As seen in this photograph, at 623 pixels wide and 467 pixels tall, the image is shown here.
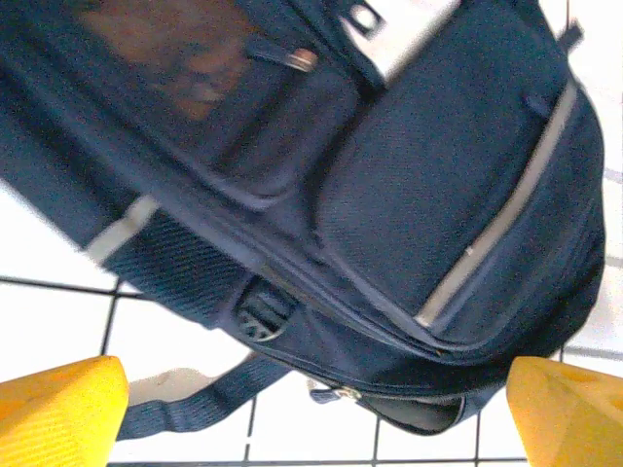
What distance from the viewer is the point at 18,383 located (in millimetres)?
75

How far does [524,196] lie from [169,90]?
0.243 m

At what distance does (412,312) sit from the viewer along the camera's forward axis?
0.759ft

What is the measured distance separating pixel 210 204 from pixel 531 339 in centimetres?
23.9

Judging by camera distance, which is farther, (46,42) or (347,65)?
(347,65)

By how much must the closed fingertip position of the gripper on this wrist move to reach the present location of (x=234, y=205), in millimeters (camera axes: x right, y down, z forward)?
(-43, -51, 120)

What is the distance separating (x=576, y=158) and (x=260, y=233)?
250 millimetres

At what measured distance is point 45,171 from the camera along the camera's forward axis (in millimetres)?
192

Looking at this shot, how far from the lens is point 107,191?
0.661 feet

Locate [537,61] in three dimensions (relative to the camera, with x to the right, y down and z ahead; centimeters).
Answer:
(18.1, -13.8, 30.3)

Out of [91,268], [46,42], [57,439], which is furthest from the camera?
[91,268]

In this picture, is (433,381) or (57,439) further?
(433,381)

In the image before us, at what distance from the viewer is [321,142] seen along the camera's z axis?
23.4 cm

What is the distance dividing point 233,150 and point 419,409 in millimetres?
207

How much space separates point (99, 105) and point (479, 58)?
26.0cm

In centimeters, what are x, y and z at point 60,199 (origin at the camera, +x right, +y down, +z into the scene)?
(-12.6, -1.8, 19.4)

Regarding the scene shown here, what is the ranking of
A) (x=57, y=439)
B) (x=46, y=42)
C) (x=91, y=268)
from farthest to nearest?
(x=91, y=268)
(x=46, y=42)
(x=57, y=439)

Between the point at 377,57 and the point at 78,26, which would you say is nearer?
the point at 78,26

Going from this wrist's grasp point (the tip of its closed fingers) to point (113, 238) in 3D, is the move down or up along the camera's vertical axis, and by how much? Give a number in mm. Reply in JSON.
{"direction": "up", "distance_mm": 33}

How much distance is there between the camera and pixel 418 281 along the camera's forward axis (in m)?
0.239

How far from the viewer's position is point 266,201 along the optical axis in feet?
0.712

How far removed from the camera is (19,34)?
0.188 meters

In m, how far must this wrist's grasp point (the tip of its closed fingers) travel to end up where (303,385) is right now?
0.196

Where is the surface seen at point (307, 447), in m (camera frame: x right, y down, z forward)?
(-0.002, 0.150, 0.272)

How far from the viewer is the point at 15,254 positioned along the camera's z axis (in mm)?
222

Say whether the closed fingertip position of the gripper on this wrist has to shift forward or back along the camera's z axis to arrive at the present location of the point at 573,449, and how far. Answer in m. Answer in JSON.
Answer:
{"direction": "back", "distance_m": 0.021}

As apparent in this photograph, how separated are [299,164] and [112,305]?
0.144 metres
